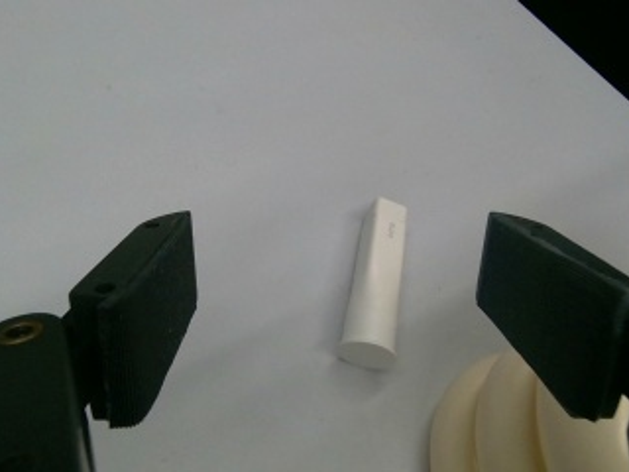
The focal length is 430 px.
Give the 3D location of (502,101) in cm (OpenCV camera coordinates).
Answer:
(16.1, -11.6, 36.6)

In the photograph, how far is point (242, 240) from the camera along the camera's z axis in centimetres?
21.8

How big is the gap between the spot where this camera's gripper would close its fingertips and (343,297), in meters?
0.107

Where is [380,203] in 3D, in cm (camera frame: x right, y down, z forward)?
(3.6, -1.8, 23.3)

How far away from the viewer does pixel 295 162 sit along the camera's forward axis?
25.7 cm

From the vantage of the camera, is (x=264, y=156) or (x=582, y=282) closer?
(x=582, y=282)

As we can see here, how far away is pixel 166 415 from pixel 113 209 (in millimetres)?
100

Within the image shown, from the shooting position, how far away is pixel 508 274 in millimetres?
96

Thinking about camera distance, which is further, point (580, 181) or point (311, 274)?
point (580, 181)

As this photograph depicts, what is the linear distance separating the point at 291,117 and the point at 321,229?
3.38 inches

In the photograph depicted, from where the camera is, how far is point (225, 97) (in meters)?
0.269

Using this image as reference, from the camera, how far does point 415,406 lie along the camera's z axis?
20.0cm

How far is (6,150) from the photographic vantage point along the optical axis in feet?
0.669

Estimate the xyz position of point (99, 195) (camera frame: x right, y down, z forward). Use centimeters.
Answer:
(-10.5, -2.0, 20.7)

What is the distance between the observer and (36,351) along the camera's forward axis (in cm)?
6.2

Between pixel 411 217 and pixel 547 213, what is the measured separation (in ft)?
0.377

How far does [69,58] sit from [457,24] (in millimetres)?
346

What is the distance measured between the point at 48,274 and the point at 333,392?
13.4 cm

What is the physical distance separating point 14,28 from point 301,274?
222 mm

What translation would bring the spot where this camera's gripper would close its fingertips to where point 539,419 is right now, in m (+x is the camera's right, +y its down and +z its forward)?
(0.059, 0.048, 0.014)

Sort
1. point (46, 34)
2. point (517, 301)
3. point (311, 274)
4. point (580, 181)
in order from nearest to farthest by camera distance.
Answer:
point (517, 301) < point (311, 274) < point (46, 34) < point (580, 181)

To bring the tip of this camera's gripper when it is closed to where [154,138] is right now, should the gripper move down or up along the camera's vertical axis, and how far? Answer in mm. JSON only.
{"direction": "up", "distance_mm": 61}

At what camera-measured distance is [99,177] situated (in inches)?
8.34

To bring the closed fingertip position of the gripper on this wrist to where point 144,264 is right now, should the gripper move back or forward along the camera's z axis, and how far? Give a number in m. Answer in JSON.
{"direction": "back", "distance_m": 0.036}

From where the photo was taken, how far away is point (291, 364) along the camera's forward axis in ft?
0.630

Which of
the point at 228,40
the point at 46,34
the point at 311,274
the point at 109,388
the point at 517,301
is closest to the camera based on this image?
the point at 109,388

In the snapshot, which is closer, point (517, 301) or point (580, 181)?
point (517, 301)
